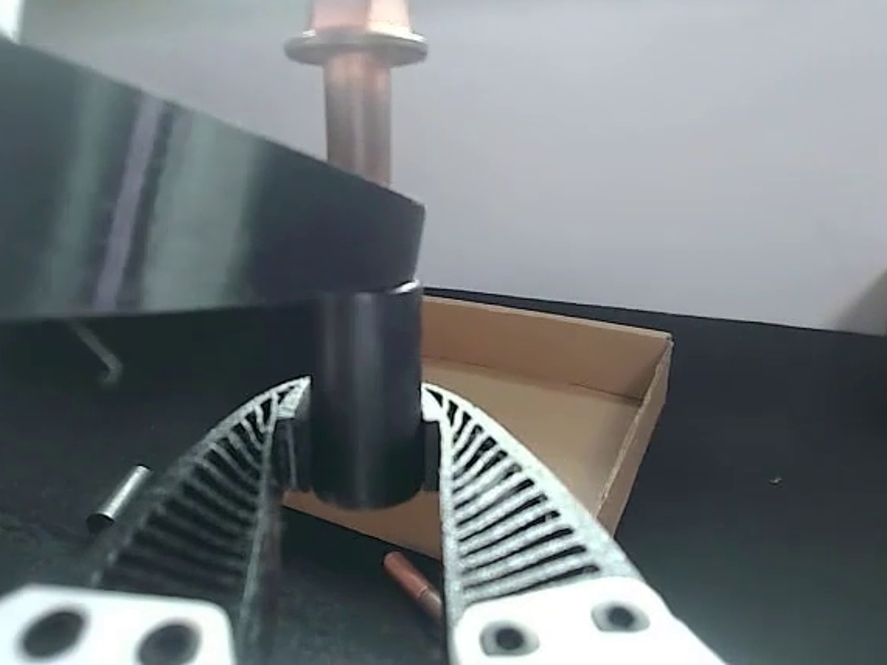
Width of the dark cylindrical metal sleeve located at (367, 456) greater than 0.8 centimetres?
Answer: yep
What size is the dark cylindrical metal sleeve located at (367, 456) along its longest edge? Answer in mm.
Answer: ~37 millimetres
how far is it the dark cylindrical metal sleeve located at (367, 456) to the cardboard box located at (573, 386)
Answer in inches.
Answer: ~12.1 inches
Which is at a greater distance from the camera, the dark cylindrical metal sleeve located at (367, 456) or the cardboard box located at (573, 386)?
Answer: the cardboard box
